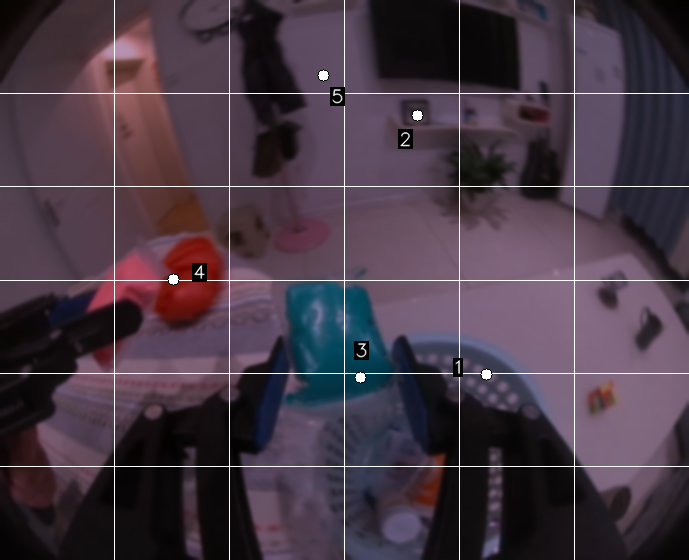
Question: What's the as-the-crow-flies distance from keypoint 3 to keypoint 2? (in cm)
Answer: 177.0 centimeters.

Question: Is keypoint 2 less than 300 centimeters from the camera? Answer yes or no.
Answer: Yes.

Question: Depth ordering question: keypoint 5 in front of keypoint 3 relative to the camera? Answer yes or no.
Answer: No.

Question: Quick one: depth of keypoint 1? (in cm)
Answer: 28.0 centimeters.

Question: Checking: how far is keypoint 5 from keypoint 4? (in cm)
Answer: 155.7 centimeters.

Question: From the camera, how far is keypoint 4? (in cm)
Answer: 24.8 centimeters.

